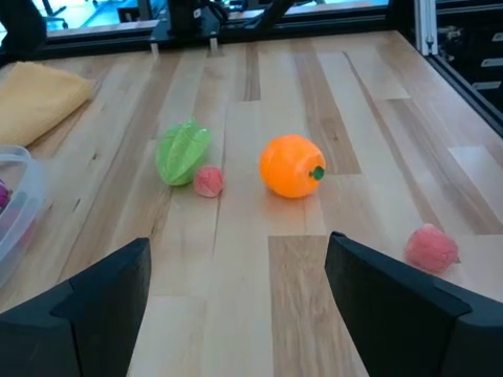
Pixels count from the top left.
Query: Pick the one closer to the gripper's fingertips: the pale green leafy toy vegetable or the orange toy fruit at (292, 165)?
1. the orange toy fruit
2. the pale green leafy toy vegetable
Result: 1
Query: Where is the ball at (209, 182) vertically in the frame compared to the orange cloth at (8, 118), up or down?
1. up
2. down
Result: 2
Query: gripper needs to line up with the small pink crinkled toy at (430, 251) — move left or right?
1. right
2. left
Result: 1
